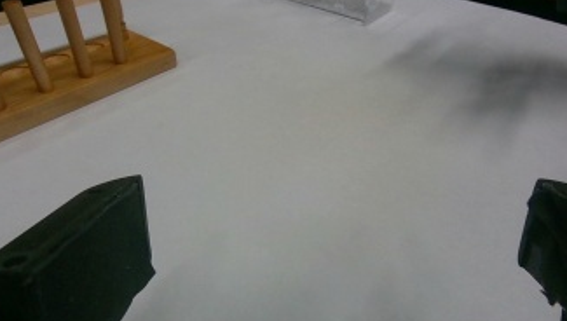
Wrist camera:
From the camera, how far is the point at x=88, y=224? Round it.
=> Around 7 centimeters
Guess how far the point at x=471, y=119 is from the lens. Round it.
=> Around 30 centimeters
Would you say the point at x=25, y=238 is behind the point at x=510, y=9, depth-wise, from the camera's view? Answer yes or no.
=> No
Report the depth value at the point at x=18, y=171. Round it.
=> Around 22 centimeters
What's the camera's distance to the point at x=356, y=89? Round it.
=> Around 32 centimeters
